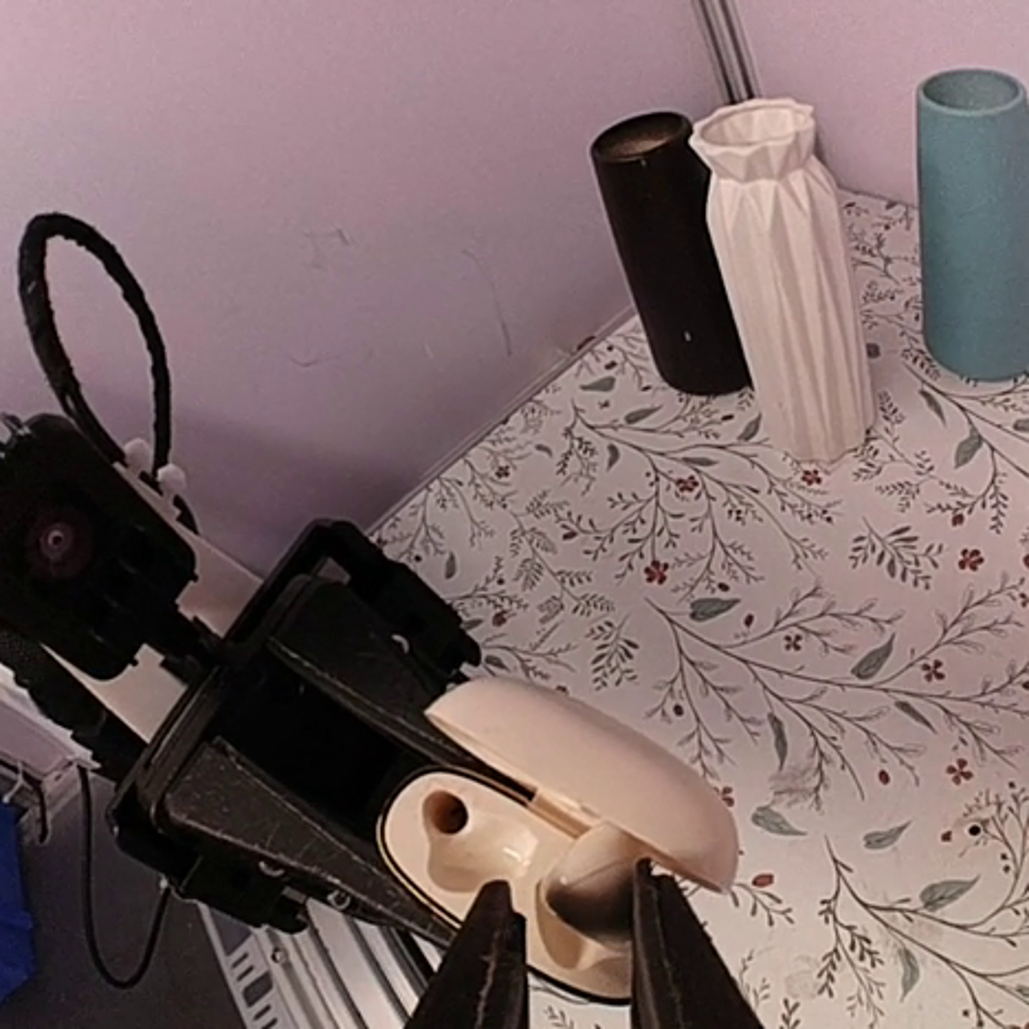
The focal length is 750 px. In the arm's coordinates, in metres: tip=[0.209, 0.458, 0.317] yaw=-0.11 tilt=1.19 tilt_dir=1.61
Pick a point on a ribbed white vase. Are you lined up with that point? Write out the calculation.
Ribbed white vase: at (775, 209)
Where the gripper would land if it went straight down: (801, 1002)
Error right in the image ≈ 0.083 m (measured in the arm's xy plane; from this camera angle, the point appears left of the landing spot)
Error up in the image ≈ 0.337 m
Image right, in the arm's axes = (cos(yaw), sin(yaw)) = (cos(-0.11), sin(-0.11)) = (0.994, -0.110)
Image up, in the arm's axes = (-sin(yaw), cos(yaw)) = (0.110, 0.994)
Move = error right · image right + error up · image up = 0.083 · (0.994, -0.110) + 0.337 · (0.110, 0.994) = (0.120, 0.326) m
Goal = tip + move = (0.209, 0.458) + (0.120, 0.326) = (0.329, 0.784) m
Distance to move = √(0.120² + 0.326²) = 0.347 m
Lined up (within 0.02 m)? 0.347 ≥ 0.02, so no
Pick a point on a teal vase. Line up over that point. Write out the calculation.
Teal vase: at (981, 185)
Where the gripper would land if it went straight down: (801, 1002)
Error right in the image ≈ 0.219 m
Error up in the image ≈ 0.369 m
Image right, in the arm's axes = (cos(yaw), sin(yaw)) = (cos(-0.11), sin(-0.11)) = (0.994, -0.110)
Image up, in the arm's axes = (-sin(yaw), cos(yaw)) = (0.110, 0.994)
Move = error right · image right + error up · image up = 0.219 · (0.994, -0.110) + 0.369 · (0.110, 0.994) = (0.258, 0.343) m
Goal = tip + move = (0.209, 0.458) + (0.258, 0.343) = (0.467, 0.801) m
Distance to move = √(0.258² + 0.343²) = 0.429 m
Lined up already (within 0.02 m)? 0.429 ≥ 0.02, so no
